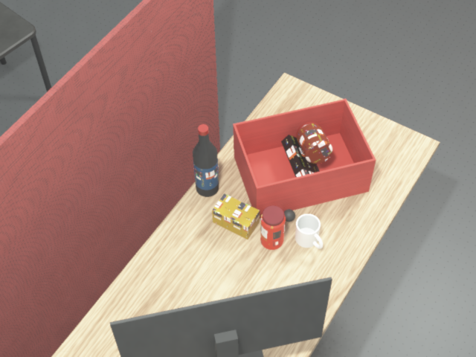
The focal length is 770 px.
I'd like to know which is nearer the camera: pixel (358, 64) or the mug at pixel (308, 231).
The mug at pixel (308, 231) is nearer.

Estimate the camera's range to the box at pixel (236, 216).
Estimated at 2.34m.

Let me know whether pixel (195, 14) is farther from the camera than 1m. Return a boolean.
True

Does the jar at pixel (272, 227) lie beyond 1m of the camera? Return a boolean.
True

is the bottle at pixel (205, 164) further away than 1m from cam
Return a boolean.
True

Give me the range from the camera to pixel (245, 177).
It's roughly 2.42m from the lens.

What's the camera's distance to pixel (314, 155)?
2.41m from the camera.

